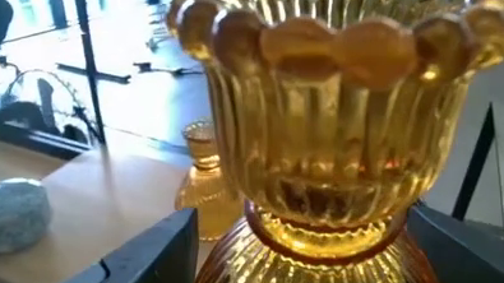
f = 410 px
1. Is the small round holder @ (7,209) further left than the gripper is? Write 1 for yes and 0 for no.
1
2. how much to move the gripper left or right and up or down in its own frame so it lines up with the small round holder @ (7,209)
22.0 cm left, 10.0 cm down
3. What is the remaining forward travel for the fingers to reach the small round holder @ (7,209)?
19.0 cm
